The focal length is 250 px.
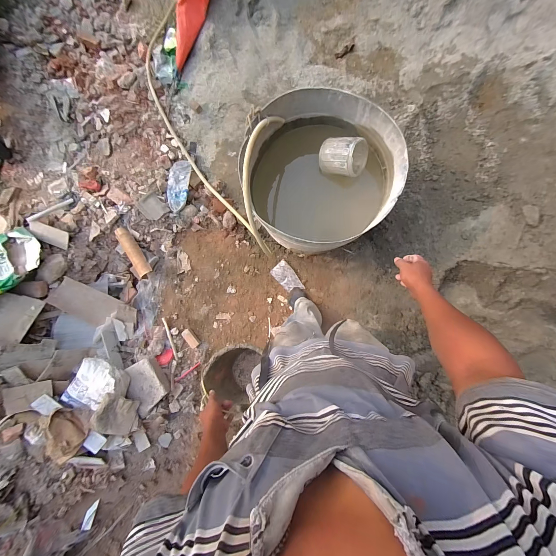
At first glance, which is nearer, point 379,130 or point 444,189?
point 379,130

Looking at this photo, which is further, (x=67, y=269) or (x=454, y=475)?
(x=67, y=269)

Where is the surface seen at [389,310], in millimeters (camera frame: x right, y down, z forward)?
(555, 164, 1263)

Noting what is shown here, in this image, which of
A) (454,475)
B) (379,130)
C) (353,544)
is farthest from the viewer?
(379,130)

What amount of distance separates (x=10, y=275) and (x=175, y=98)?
1178 millimetres

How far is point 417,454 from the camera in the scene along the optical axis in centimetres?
23.1

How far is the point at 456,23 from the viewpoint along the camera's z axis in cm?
116.3

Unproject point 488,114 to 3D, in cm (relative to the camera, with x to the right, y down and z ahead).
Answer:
(98.3, -76.1, 117.9)

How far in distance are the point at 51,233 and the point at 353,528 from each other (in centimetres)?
172.1

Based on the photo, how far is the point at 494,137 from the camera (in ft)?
3.861

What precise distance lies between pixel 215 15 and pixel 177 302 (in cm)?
146.5

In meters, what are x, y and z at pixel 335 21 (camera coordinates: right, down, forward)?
(0.286, -1.284, 1.267)

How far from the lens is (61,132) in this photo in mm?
1463

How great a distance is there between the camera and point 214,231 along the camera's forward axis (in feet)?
4.540

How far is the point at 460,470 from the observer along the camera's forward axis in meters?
0.205

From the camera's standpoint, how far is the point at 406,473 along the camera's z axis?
0.705 ft

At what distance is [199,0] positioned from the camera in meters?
1.189

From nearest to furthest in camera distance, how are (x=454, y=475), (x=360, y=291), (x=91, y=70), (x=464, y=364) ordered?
(x=454, y=475)
(x=464, y=364)
(x=360, y=291)
(x=91, y=70)

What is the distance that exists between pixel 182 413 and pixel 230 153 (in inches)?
56.11

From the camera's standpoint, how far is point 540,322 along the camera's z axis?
118.2 cm

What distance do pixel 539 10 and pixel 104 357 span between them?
2.643 m

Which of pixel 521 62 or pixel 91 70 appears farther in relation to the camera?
pixel 91 70

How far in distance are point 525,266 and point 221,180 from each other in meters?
1.442
